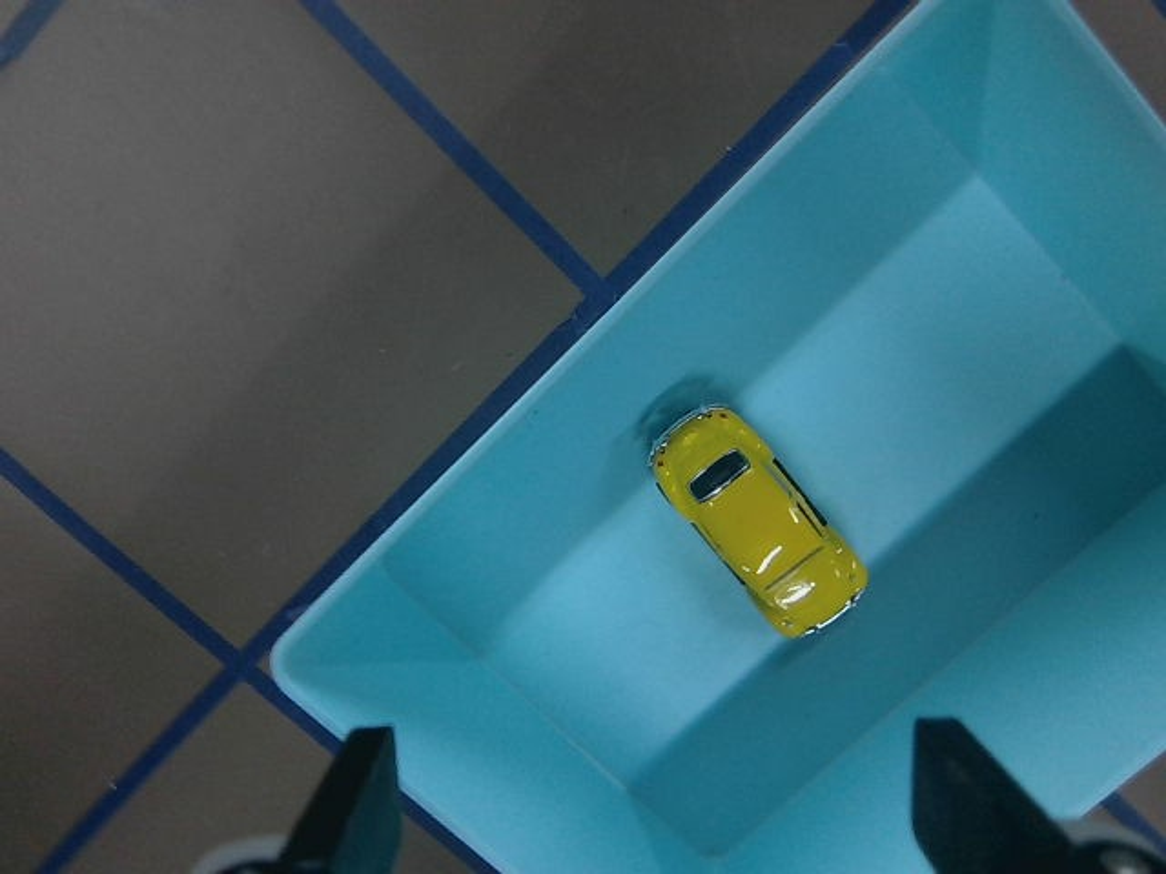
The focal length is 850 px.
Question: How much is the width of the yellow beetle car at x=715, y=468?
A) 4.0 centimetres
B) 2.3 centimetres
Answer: A

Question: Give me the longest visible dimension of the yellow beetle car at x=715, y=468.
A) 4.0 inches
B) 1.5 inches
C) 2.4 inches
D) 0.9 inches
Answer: A

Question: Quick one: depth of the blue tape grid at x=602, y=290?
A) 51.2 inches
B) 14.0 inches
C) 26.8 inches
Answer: B

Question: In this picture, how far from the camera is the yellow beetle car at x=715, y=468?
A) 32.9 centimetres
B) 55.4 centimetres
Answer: A

